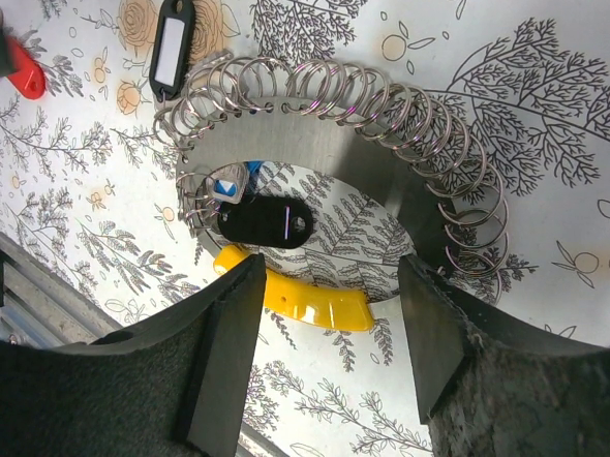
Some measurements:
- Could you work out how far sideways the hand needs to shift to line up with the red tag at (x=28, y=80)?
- Left: 19 centimeters
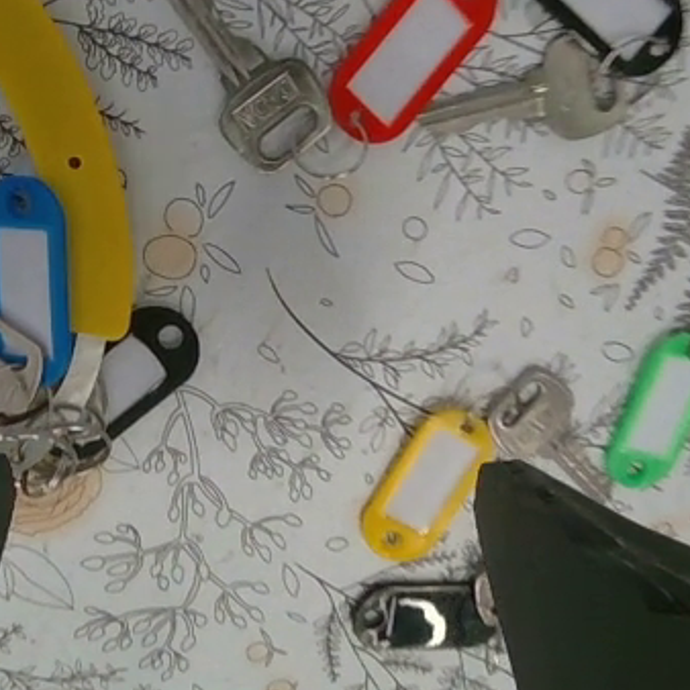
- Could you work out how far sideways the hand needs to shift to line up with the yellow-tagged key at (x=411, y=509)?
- Right: 5 centimeters
